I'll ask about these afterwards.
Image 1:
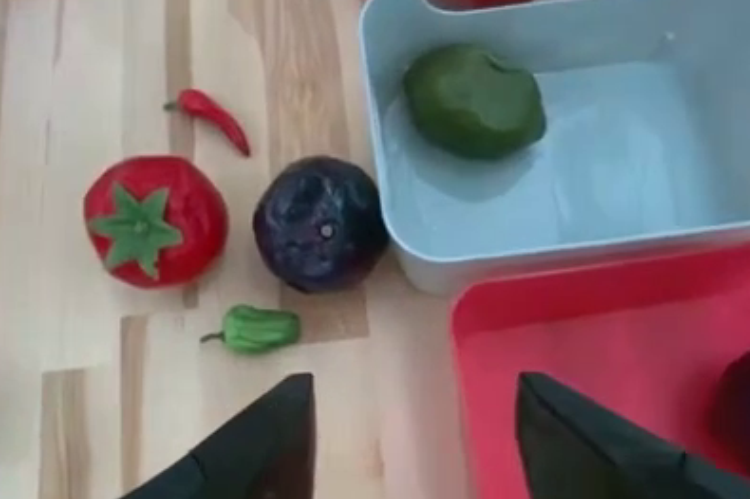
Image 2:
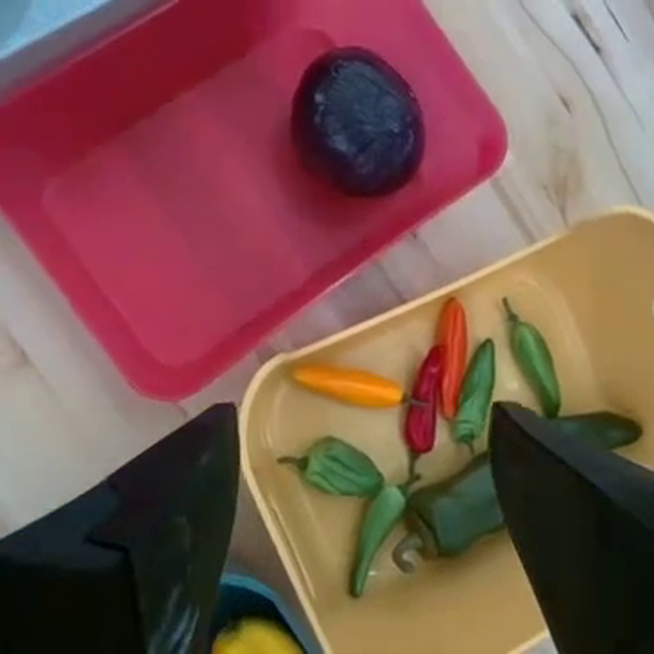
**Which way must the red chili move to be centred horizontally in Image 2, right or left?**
left

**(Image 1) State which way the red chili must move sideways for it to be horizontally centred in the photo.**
right

